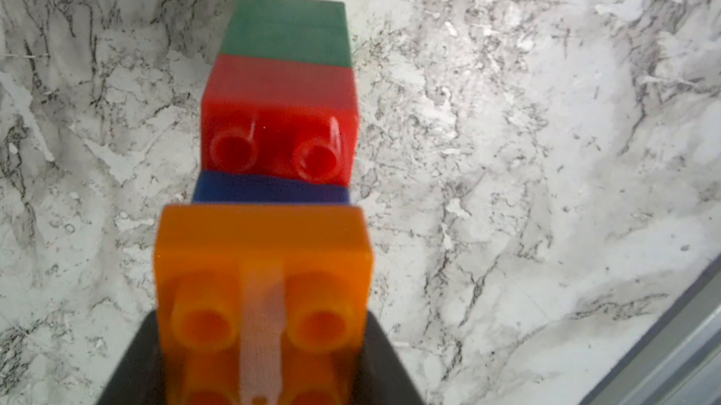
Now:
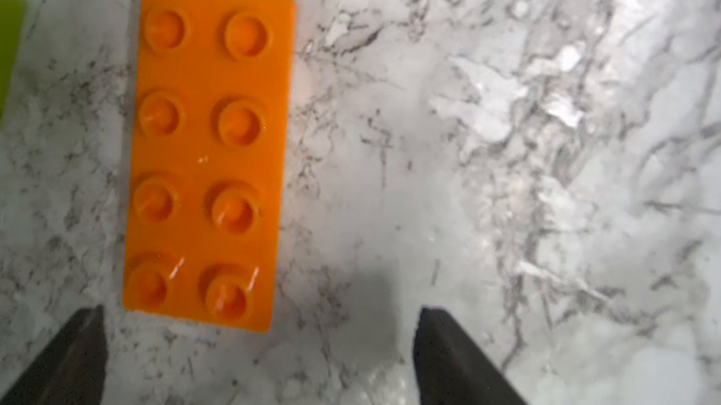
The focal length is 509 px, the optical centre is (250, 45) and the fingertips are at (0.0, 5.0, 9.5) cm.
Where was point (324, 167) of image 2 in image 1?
[530, 55]
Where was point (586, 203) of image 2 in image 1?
[685, 40]
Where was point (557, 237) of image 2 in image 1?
[667, 60]
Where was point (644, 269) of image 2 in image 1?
[716, 65]
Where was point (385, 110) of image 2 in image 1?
[566, 18]
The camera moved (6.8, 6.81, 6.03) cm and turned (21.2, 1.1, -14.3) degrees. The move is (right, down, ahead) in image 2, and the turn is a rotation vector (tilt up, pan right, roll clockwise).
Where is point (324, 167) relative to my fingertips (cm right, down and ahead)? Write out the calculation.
Same point in image 1: (530, 55)
Lens distortion: small
Without the rotation = (530, 55) rotated by (-21.2, -1.1, 14.3) degrees = (510, 329)
Parallax in x = 510 − 324 = 186 px
Pixels from centre = 510 − 250 = 260 px
Depth = (focal length × move right − pixels from centre × move ahead) ÷ parallax = (509 × 6.8 − 260 × 6.03) ÷ 186 = (3461.2 − 1567.8) ÷ 186 = 1893.4 ÷ 186 = 10.2 cm
Right of the camera = (x − centre x) × depth ÷ focal length = (324 − 250) × 10.2 ÷ 509 = 1.5 cm
Down from the camera = (y − centre y) × depth ÷ focal length = (167 − 45) × 10.2 ÷ 509 = 2.4 cm
From the fingertips = (right, down, depth) − fingertips = (1.5, 2.4, 10.2) − (0.0, 5.0, 9.5) = (1.5, -2.6, 0.7) cm
Between the fingers? no
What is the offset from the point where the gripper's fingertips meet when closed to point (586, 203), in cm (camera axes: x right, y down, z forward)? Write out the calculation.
Same point in image 1: (685, 40)
Lens distortion: small
Without the rotation = (685, 40) rotated by (-21.2, -1.1, 14.3) degrees = (677, 355)
Parallax in y = 355 − 203 = 152 px
Pixels from centre = 355 − 45 = 310 px
Depth = (focal length × move down − pixels from centre × move ahead) ÷ parallax = (509 × 6.81 − 310 × 6.03) ÷ 152 = (3466.29 − 1869.3) ÷ 152 = 1596.99 ÷ 152 = 10.5 cm
Right of the camera ≈ 6.9 cm
Down from the camera ≈ 3.0 cm
From the fingertips = (right, down, depth) − fingertips = (6.9, 3.0, 10.5) − (0.0, 5.0, 9.5) = (6.9, -2.0, 1.0) cm
Between the fingers? no
